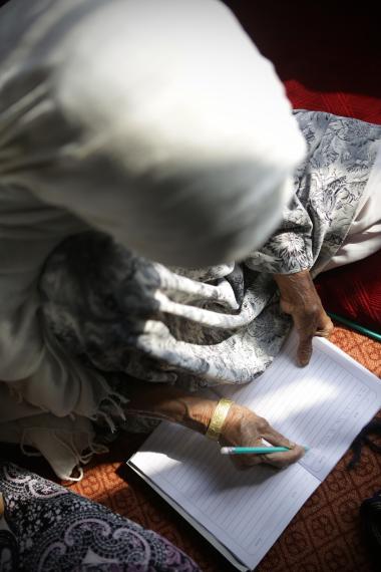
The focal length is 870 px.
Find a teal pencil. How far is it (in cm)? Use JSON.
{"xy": [253, 450], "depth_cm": 104.1}
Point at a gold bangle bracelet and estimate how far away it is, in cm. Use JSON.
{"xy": [218, 418], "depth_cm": 105.8}
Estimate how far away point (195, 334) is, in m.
1.04
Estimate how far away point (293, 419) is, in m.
1.11
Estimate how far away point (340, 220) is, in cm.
109.5
